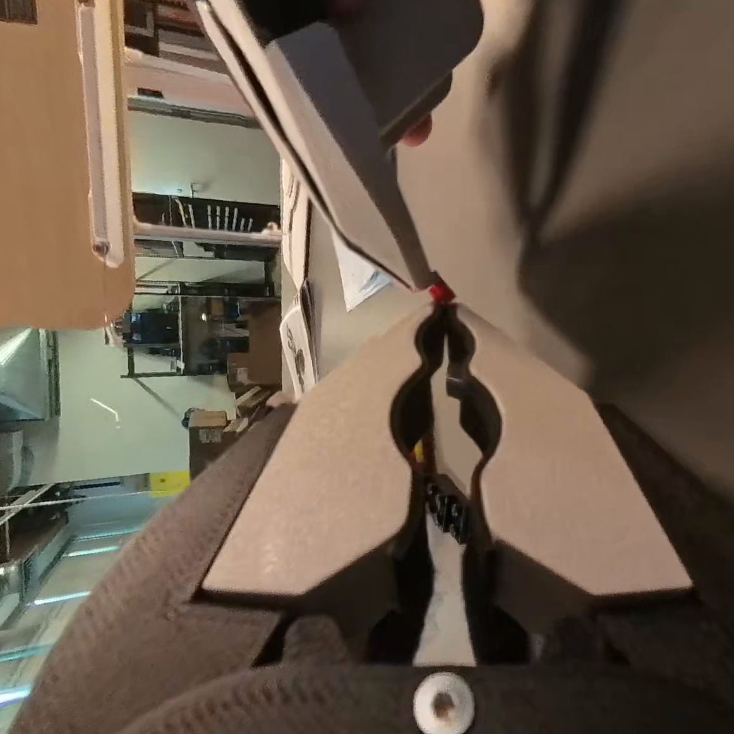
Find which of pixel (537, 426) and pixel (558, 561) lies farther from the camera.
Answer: Looks like pixel (537, 426).
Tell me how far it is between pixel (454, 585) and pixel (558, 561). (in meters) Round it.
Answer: That's roughly 0.14 m.
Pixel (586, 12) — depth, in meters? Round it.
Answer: Pixel (586, 12) sits about 0.11 m away.
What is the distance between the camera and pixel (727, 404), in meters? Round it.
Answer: Roughly 0.08 m from the viewpoint.
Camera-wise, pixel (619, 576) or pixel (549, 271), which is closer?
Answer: Closer: pixel (619, 576)
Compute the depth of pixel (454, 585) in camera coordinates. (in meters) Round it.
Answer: That's 0.19 m.
